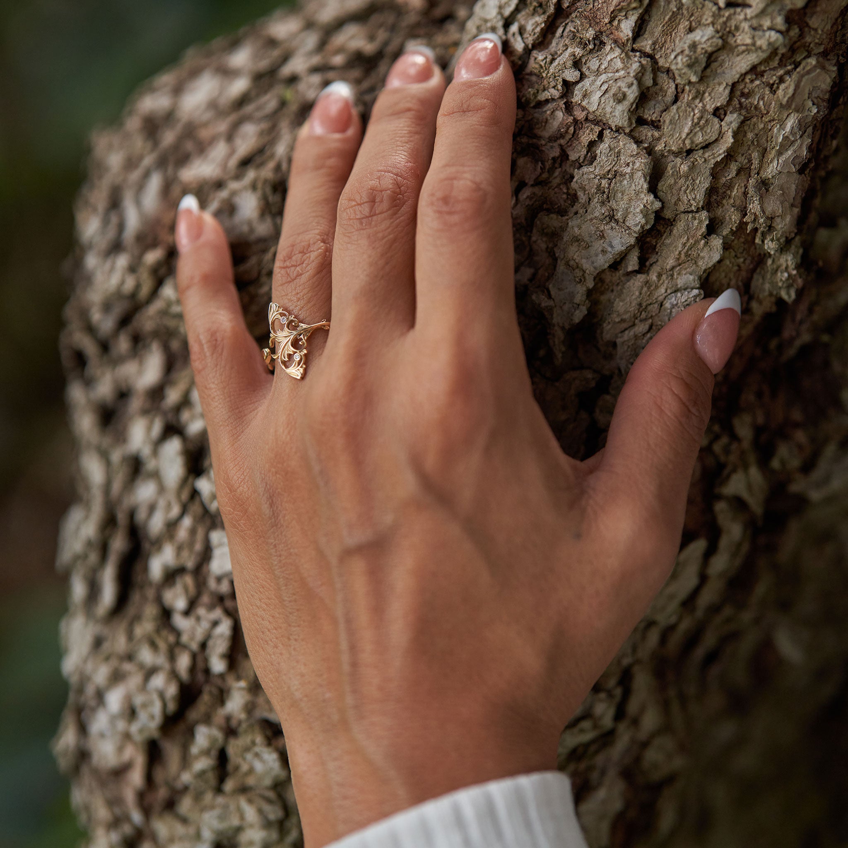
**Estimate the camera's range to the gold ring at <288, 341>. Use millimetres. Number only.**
218

